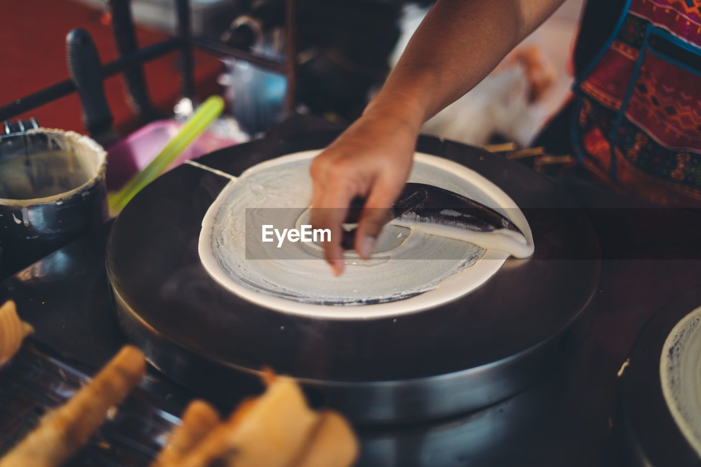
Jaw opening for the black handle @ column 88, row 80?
around 29 millimeters
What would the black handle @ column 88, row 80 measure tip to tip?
around 116 millimeters
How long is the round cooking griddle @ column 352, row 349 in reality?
around 328 millimeters
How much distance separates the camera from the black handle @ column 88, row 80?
around 781 millimeters
